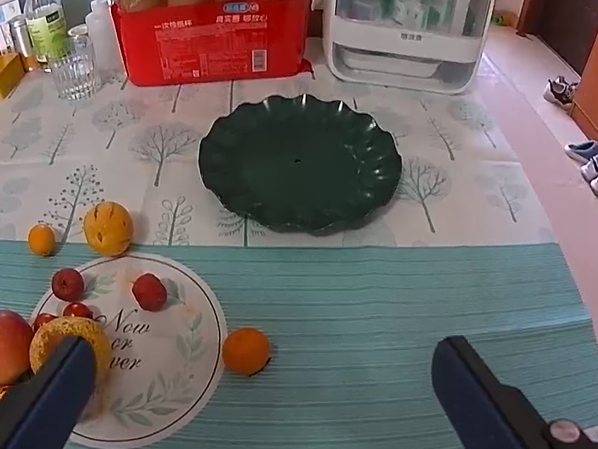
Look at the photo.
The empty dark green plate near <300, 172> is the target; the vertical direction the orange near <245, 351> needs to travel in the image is up.
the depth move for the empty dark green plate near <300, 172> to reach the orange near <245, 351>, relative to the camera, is closer
